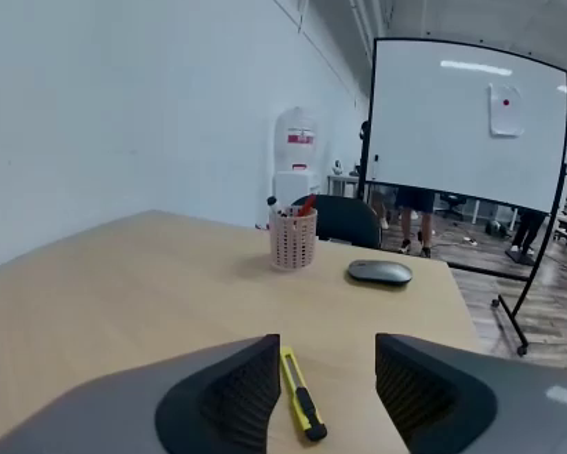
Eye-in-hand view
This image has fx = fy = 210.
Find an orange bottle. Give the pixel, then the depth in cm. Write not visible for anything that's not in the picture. not visible
Please tell me the depth of the knife as seen from the camera. Give it in cm. Just the number. Write not visible for anything that's not in the picture. 13.4
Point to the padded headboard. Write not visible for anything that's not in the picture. not visible
Say which is nearer to the lens: the surface at [340, 93] or the surface at [302, 148]. surface at [302, 148]
